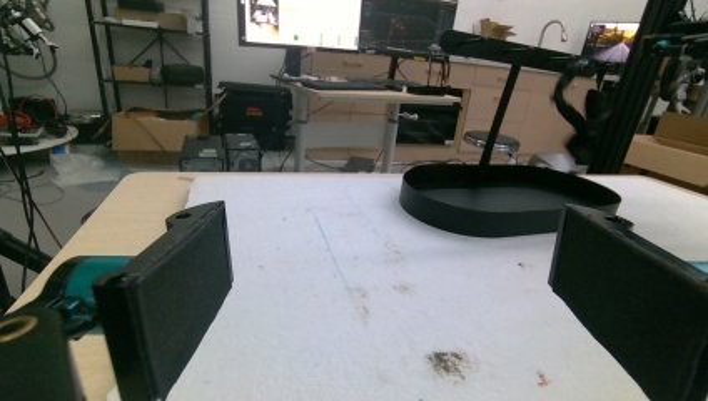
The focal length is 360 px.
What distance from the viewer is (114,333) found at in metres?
0.058

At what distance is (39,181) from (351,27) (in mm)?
1857

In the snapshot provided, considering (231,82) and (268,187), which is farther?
(231,82)

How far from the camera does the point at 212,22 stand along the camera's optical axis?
275.4 centimetres

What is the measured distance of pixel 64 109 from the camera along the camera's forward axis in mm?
2698

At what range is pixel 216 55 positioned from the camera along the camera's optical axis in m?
2.839

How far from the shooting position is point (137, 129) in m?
2.259

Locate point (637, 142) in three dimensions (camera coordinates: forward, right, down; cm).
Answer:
(181.8, 144.4, -28.7)

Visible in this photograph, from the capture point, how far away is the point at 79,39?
2.584 meters

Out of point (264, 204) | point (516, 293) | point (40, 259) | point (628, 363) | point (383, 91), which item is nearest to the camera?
point (628, 363)

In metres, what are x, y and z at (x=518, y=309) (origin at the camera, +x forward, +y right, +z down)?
(0.262, 0.121, 0.080)

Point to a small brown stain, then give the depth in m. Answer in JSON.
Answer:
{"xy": [450, 360], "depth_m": 0.211}

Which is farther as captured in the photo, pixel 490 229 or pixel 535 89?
pixel 535 89

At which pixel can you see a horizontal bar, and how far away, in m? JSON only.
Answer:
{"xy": [516, 52], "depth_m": 0.425}

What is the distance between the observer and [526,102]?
3020mm

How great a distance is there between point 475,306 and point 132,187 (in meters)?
0.414

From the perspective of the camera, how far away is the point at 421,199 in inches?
15.03

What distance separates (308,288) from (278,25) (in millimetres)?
1613

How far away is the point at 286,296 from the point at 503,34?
11.463 feet

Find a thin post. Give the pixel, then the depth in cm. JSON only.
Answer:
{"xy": [498, 119], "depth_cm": 47.5}
